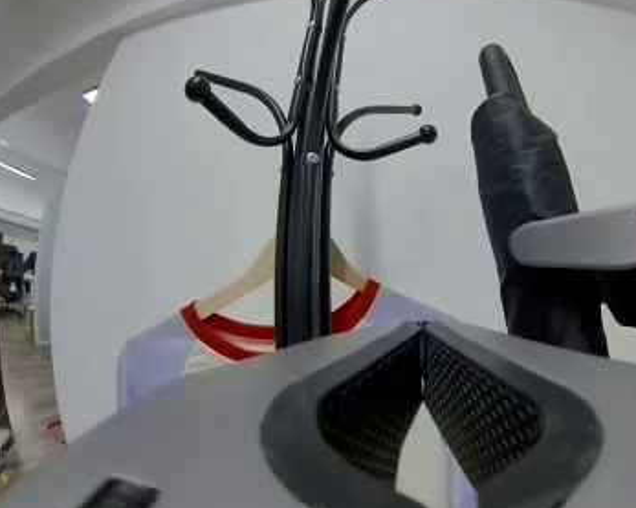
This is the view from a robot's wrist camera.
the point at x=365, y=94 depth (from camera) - 62 centimetres
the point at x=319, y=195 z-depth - 28 centimetres
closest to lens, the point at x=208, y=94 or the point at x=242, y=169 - the point at x=208, y=94
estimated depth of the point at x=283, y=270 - 29 centimetres
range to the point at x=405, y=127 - 58 centimetres
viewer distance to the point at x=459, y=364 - 8 centimetres
